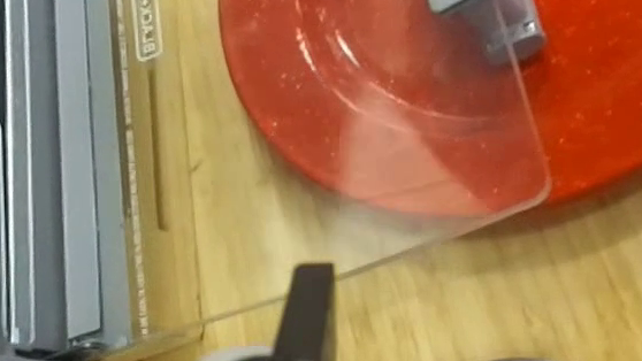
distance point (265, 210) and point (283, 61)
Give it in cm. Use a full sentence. The actual distance between point (265, 210) and point (283, 61) is close to 6.3 centimeters.
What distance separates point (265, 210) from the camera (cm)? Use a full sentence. Relative to the camera, point (265, 210) sits at a depth of 35.9 centimeters.
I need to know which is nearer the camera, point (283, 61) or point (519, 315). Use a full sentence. Of point (283, 61) and point (519, 315), the shallower in depth is point (519, 315).
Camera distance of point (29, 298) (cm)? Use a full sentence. The depth at point (29, 298) is 28.5 centimeters.
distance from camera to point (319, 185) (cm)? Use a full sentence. The range from the camera to point (319, 185) is 32.1 centimeters.
